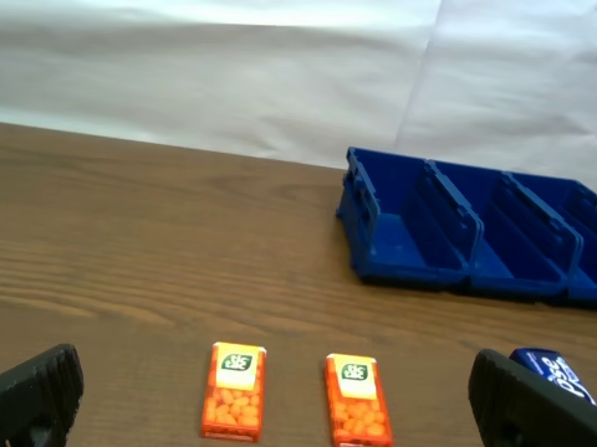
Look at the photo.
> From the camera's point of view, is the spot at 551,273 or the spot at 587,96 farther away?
the spot at 587,96
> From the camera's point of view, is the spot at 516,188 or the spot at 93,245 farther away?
the spot at 516,188
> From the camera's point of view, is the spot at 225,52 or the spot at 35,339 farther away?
the spot at 225,52
